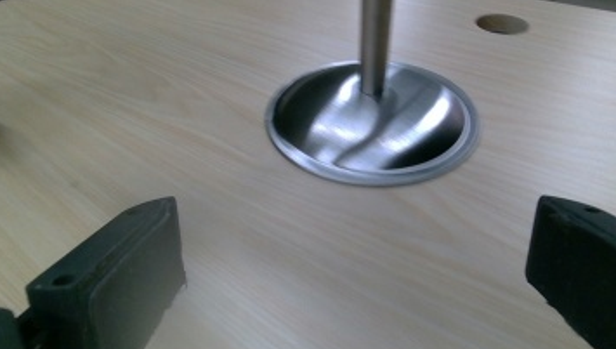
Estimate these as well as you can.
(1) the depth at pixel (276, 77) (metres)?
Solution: Approx. 0.32 m.
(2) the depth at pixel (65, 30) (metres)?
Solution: Approx. 0.42 m.
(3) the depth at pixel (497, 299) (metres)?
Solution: Approx. 0.16 m.
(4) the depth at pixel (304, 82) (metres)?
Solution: Approx. 0.29 m.
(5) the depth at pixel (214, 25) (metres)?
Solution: Approx. 0.41 m.
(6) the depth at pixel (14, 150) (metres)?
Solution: Approx. 0.27 m.
